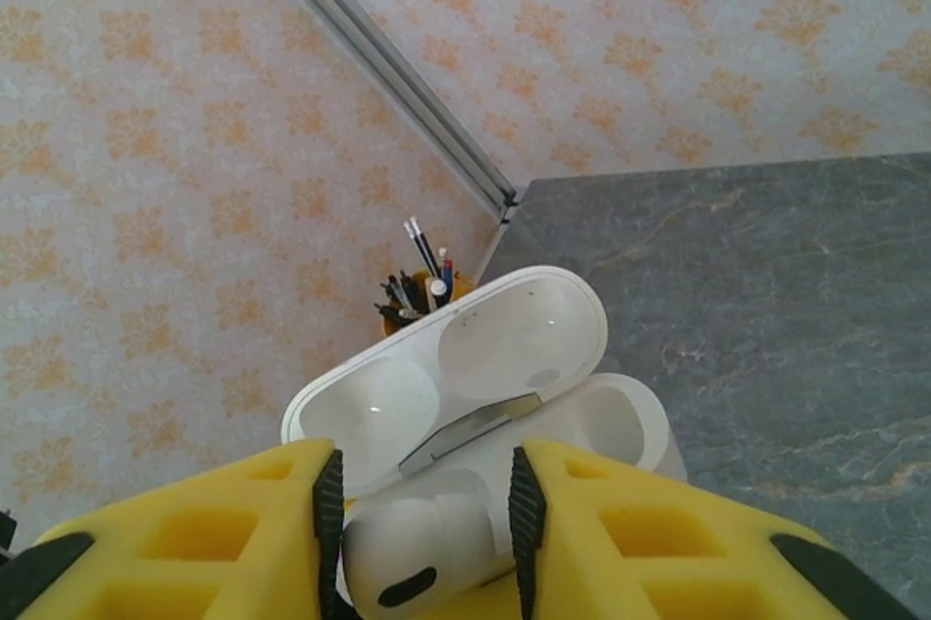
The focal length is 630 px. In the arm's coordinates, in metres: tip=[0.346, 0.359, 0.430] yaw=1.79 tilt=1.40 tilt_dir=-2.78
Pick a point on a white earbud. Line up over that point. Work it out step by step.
White earbud: at (408, 557)
Spot straight below the gripper: (471, 495)
Gap right in the image ≈ -0.011 m
Gap up in the image ≈ -0.007 m
Image right, in the arm's axes = (cos(yaw), sin(yaw)) = (cos(1.79), sin(1.79)) = (-0.217, 0.976)
Image up, in the arm's axes = (-sin(yaw), cos(yaw)) = (-0.976, -0.217)
Move = gap right * image right + gap up * image up = -0.011 * (-0.217, 0.976) + (-0.007) * (-0.976, -0.217) = (0.009, -0.009) m
New position = tip + move = (0.346, 0.359) + (0.009, -0.009) = (0.355, 0.350) m
Length of the move = sqrt(0.009^2 + (-0.009)^2) = 0.013 m
Lined up to begin with (within 0.02 m)? 0.013 < 0.02, so yes
